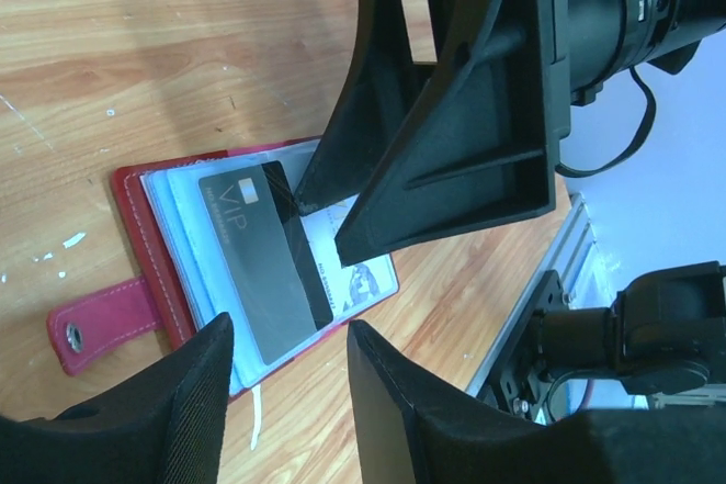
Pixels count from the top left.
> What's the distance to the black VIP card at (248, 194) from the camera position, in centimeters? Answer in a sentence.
The range from the camera to the black VIP card at (248, 194) is 21.4 cm.
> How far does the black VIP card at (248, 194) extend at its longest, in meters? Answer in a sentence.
At its longest, the black VIP card at (248, 194) measures roughly 0.084 m.
